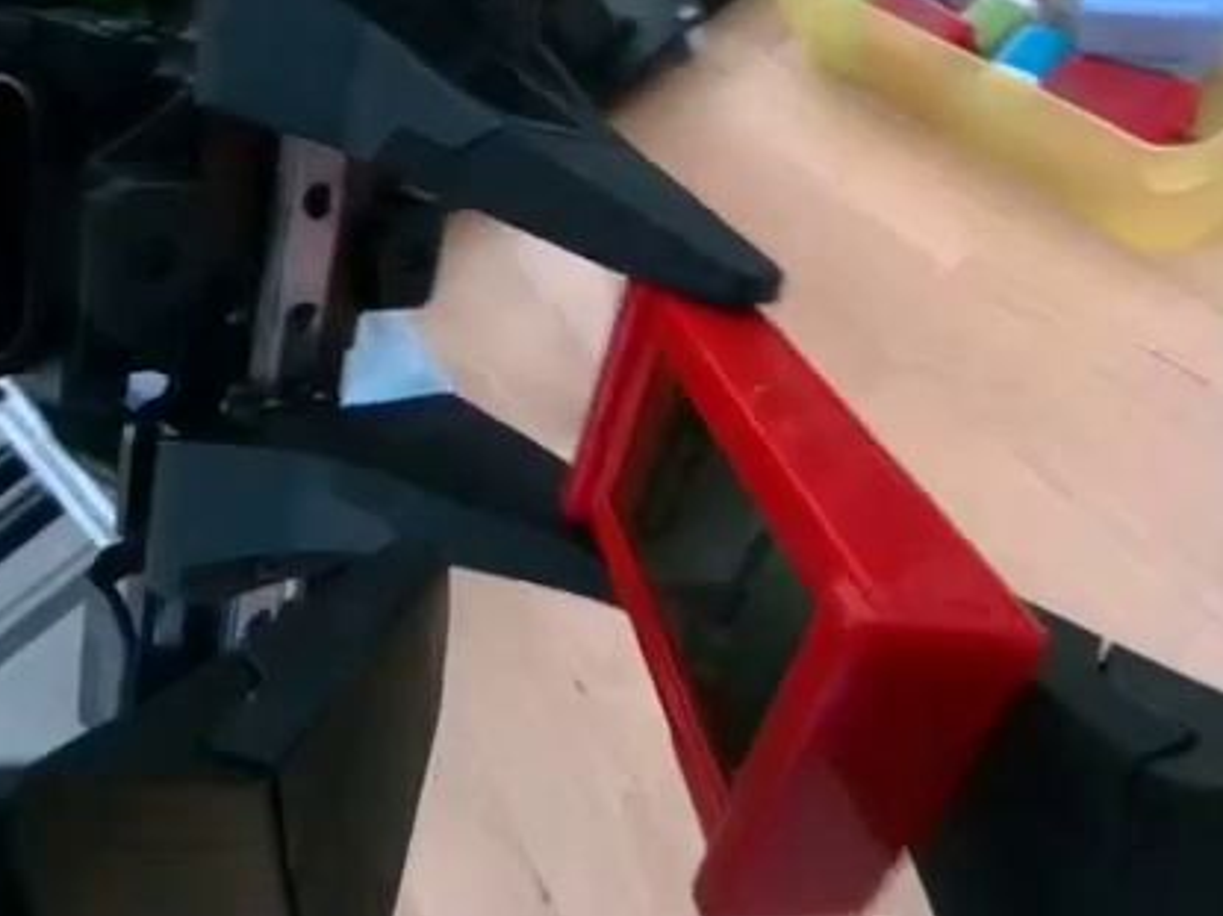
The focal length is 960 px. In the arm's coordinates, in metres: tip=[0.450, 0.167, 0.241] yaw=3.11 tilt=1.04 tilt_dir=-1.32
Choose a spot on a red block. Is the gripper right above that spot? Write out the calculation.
Red block: at (1144, 101)
Going straight down, the gripper lands at: (654, 566)
Error right in the picture ≈ 0.142 m
Error up in the picture ≈ 0.280 m
Picture right, in the arm's axes = (cos(yaw), sin(yaw)) = (cos(3.11), sin(3.11)) = (-1.000, 0.032)
Picture up, in the arm's axes = (-sin(yaw), cos(yaw)) = (-0.032, -1.000)
Move = error right × picture right + error up × picture up = 0.142 × (-1.000, 0.032) + 0.280 × (-0.032, -1.000) = (-0.151, -0.275) m
New position = tip + move = (0.450, 0.167) + (-0.151, -0.275) = (0.299, -0.108) m
Distance to move = √((-0.151)² + (-0.275)²) = 0.314 m
Lined up (within 0.02 m)? 0.314 ≥ 0.02, so no
